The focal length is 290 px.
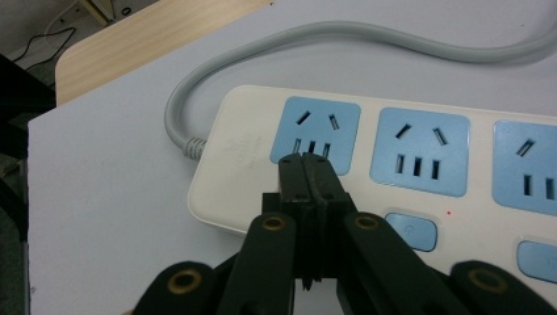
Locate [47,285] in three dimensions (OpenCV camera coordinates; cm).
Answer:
(-12.7, 7.1, 15.6)

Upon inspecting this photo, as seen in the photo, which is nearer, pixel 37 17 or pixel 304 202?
pixel 304 202

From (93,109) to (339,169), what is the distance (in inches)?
7.20

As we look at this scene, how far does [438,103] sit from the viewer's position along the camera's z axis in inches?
5.86

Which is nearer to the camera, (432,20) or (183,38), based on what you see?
(432,20)

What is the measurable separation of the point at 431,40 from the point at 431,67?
0.052ft

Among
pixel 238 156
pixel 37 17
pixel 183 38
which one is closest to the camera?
pixel 238 156

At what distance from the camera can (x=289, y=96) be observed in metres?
0.135

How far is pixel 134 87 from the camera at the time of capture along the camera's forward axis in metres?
0.202

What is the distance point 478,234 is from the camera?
0.317 ft

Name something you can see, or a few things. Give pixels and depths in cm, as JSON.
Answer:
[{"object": "cream plastic power strip", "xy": [250, 141], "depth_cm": 13.0}]

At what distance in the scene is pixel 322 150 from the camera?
0.120 meters

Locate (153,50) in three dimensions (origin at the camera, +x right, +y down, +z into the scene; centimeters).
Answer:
(-10.8, -9.3, 24.4)

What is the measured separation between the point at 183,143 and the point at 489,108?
158 mm

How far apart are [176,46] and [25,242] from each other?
1.108 m

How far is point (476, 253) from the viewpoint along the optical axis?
9.5 cm

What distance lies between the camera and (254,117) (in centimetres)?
13.4

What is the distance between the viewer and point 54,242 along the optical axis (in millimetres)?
166
